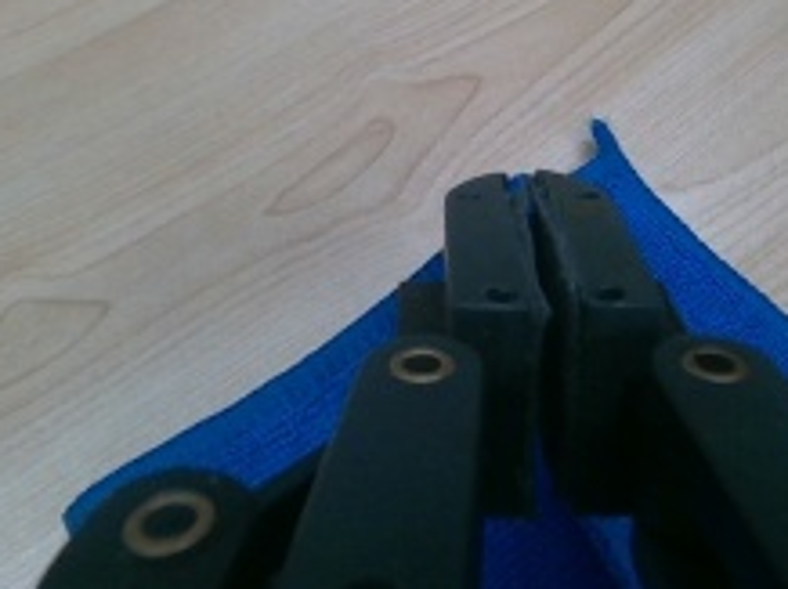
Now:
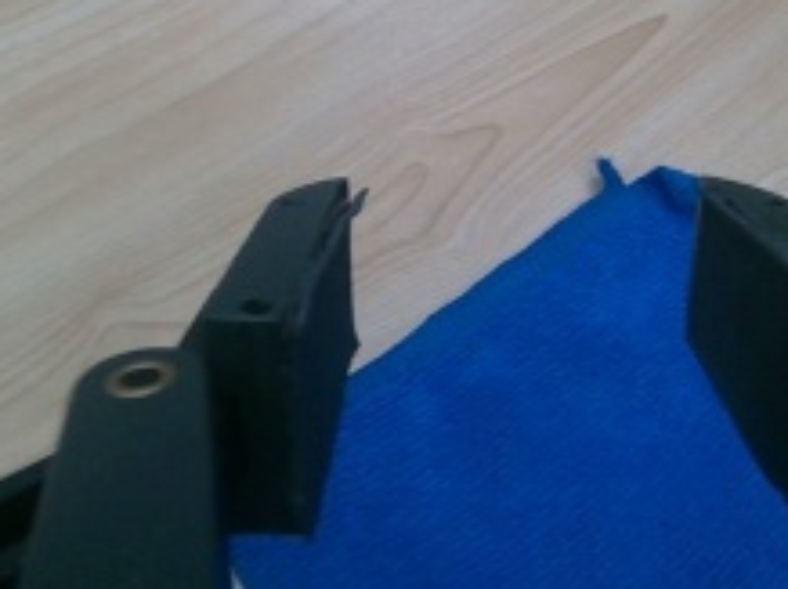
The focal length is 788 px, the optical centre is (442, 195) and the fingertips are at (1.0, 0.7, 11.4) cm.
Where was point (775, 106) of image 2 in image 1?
out of view
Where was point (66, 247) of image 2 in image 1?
out of view
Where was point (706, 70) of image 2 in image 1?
[719, 19]
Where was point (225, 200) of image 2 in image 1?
[156, 155]
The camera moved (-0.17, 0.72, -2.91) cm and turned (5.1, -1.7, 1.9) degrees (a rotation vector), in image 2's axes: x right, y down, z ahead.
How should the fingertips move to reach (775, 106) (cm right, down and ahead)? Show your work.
In image 1: out of view, so can't triangulate
Estimated depth ≈ 23.5 cm
Right of the camera = (x - centre x) * depth / focal length = (775 - 442) * 23.5 / 788 = 9.9 cm
Down from the camera = (y - centre y) * depth / focal length = (106 - 195) * 23.5 / 788 = -2.7 cm
Offset = (right, down, depth) - fingertips = (9.9, -2.7, 23.5) - (1.0, 0.7, 11.4) = (8.9, -3.4, 12.1) cm
Between the fingers? no
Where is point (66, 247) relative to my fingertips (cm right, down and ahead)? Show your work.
In image 1: out of view, so can't triangulate
Estimated depth ≈ 19.9 cm
Right of the camera = (x - centre x) * depth / focal length = (66 - 442) * 19.9 / 788 = -9.5 cm
Down from the camera = (y - centre y) * depth / focal length = (247 - 195) * 19.9 / 788 = 1.3 cm
Offset = (right, down, depth) - fingertips = (-9.5, 1.3, 19.9) - (1.0, 0.7, 11.4) = (-10.5, 0.6, 8.5) cm
Between the fingers? no
